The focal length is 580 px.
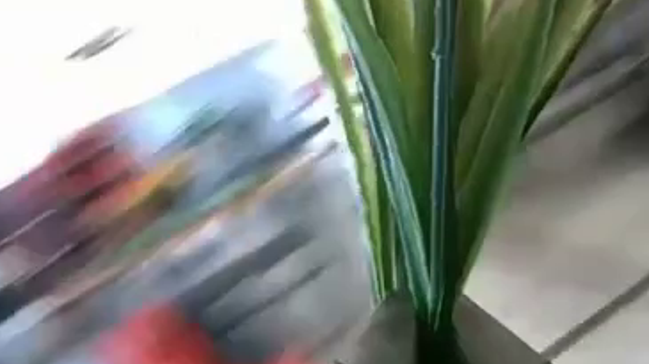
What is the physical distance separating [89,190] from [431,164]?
2885 mm

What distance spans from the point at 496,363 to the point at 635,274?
8.092 feet

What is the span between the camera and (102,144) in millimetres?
2747

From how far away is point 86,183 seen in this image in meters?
2.76

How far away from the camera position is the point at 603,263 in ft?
7.77

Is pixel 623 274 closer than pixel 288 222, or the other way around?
pixel 623 274

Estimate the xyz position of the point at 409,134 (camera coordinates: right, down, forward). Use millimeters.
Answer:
(15, -8, 98)

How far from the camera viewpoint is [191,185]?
2828 millimetres

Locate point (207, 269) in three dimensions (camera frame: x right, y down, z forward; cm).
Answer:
(-56.6, 42.9, 284.9)

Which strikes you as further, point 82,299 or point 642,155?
point 642,155

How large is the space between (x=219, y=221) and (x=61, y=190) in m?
0.72

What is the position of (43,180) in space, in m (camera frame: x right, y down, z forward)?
(-1.267, -0.002, 2.729)

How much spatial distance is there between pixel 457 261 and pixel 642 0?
4331 millimetres

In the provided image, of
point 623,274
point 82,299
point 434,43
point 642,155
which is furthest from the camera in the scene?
point 642,155

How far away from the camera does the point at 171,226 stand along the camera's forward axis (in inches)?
111.25

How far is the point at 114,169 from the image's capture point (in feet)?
9.09

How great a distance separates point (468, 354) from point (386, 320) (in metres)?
0.02

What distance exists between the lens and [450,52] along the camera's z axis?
94 mm

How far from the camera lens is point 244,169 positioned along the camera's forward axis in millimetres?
2851

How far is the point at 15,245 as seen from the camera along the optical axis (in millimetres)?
2743

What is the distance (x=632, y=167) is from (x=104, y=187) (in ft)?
9.09

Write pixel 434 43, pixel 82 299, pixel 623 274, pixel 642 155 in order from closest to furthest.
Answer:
pixel 434 43, pixel 623 274, pixel 82 299, pixel 642 155

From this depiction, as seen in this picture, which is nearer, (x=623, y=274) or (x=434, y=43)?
(x=434, y=43)
